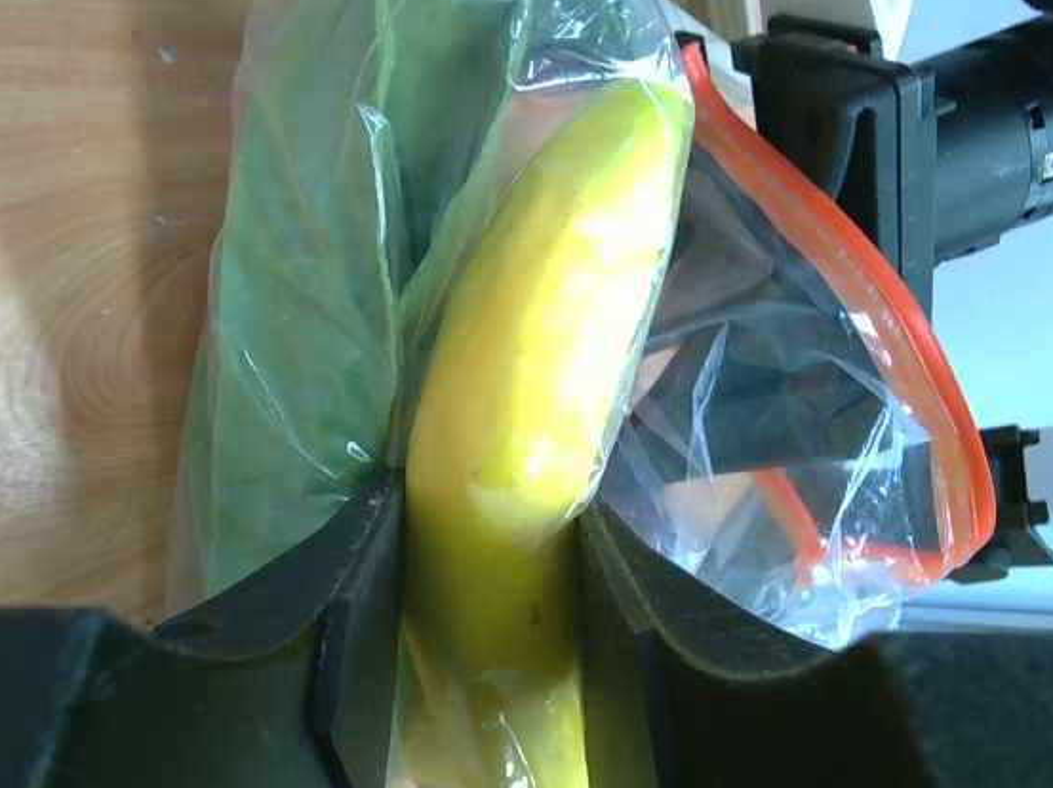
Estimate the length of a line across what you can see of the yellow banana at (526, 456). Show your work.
Actual span ≈ 3.1 cm
Opposite edges: (412, 441), (597, 466)
Span in pixels = √((597 - 412)² + (466 - 441)²) = 187 px
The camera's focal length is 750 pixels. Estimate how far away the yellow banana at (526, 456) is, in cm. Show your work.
Distance from the camera = focal length · actual span / span in pixels = 750 · 3.1 / 187 = 12.4 cm
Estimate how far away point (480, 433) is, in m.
0.12
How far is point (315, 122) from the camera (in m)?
0.14
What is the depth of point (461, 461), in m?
0.12
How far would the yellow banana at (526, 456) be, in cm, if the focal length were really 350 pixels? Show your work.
Distance from the camera = focal length · actual span / span in pixels = 350 · 3.1 / 187 = 5.8 cm
